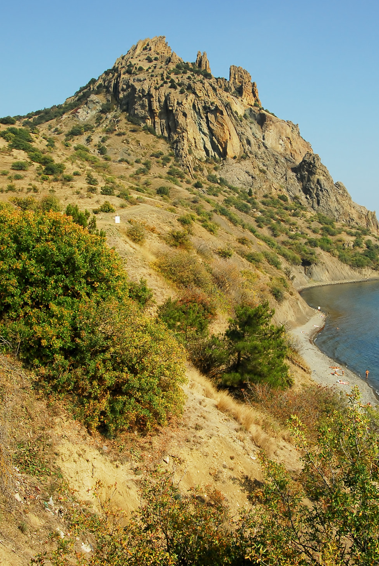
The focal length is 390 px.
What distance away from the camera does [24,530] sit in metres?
6.99

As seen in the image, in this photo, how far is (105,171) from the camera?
54047 mm

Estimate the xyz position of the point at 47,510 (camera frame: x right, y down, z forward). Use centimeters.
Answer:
(-274, 443, 777)

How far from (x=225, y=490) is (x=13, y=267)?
9.06 meters

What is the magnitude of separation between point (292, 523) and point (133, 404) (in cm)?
604

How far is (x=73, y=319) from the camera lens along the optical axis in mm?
11446

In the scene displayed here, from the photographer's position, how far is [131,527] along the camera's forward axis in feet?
21.8

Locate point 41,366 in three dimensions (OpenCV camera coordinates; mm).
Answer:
(-4009, 2290, 10890)

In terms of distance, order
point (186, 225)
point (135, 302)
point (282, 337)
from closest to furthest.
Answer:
point (135, 302) < point (282, 337) < point (186, 225)

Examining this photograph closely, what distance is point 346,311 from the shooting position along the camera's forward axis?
5342 centimetres

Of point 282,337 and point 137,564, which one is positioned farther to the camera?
point 282,337

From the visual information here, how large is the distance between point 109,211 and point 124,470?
23.4m

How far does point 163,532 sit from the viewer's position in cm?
633

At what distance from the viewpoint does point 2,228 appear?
12.7m

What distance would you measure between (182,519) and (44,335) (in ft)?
21.3

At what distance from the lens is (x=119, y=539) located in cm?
613

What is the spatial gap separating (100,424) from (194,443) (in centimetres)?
318

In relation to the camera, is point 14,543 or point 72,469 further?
point 72,469

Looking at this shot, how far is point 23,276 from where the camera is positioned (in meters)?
12.0

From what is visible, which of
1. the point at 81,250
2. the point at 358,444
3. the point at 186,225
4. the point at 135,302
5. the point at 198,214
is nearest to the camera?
the point at 358,444

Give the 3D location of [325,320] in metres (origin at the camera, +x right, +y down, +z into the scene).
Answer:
(17.51, 4.85, 48.23)

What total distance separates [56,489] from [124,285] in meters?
7.38

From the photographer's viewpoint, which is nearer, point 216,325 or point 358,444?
point 358,444
